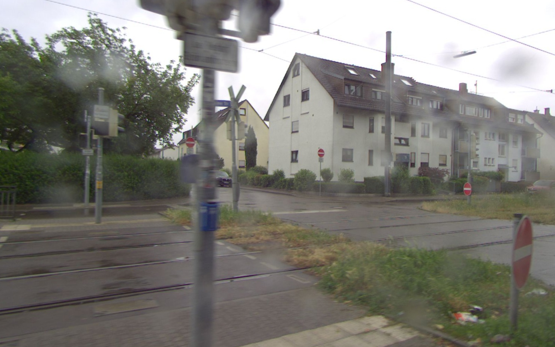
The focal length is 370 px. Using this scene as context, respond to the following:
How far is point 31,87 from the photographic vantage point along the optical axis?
51.6 ft

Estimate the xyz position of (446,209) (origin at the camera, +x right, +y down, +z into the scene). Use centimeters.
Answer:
(723, 149, 1584)

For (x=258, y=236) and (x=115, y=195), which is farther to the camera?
(x=115, y=195)

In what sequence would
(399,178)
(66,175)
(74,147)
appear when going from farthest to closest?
(399,178) → (74,147) → (66,175)

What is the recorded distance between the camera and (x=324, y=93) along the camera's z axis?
31439 millimetres

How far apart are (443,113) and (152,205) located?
30.3m

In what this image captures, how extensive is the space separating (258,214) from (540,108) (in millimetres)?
59386

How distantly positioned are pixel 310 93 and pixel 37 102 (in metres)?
22.4

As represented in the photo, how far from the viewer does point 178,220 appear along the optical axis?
10609 mm

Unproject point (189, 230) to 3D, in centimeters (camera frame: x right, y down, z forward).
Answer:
(-236, 149, 999)

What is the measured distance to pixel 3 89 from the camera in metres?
14.7

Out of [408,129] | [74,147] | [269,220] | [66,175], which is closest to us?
[269,220]

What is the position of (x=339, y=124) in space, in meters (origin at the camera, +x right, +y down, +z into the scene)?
(5.26, -3.93, 31.02)

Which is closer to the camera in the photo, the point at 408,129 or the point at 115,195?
the point at 115,195

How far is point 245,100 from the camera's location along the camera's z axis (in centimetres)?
266

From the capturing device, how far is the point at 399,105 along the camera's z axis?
1340 inches

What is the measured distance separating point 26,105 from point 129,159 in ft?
15.3

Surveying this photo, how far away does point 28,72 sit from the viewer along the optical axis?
15731 mm

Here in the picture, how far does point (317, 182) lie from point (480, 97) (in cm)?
3413

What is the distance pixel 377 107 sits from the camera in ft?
104

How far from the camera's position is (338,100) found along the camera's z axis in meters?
30.0

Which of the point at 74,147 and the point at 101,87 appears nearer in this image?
the point at 101,87

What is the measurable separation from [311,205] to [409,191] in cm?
770
